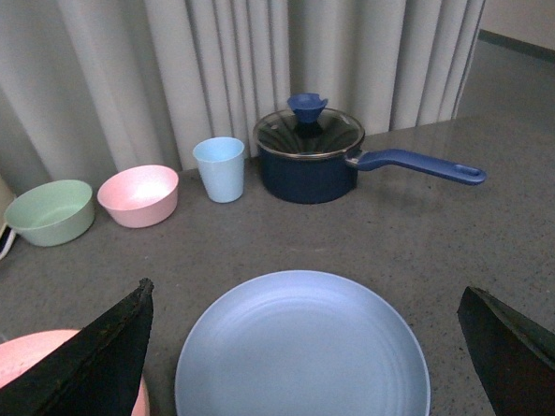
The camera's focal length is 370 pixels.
Of point 343,142 and point 136,295, which sits deeper in the scene? Answer in a sentence.
It would be point 343,142.
Of point 64,337 and point 421,130, which sits deeper in the scene? Answer in a sentence.
It would be point 421,130.
Of point 130,376 and point 136,411, which sits deeper in the scene? Answer in a sentence.
It would be point 136,411.
Depth reading at point 300,222, in mm? Tell me briefly.
Roughly 530 mm from the viewpoint.
Measure point 136,295 to point 343,142, straight line. (Unit: mm) Tell me briefly.
Roughly 479 mm.
For the log: distance between point 64,337 and point 421,130, in mm? Tell me briefly.
Somewhere around 680 mm.
Estimate the distance that separates point 130,376 and point 136,411. (Unit: mm) Answer in a sentence.
It comes to 267 mm.
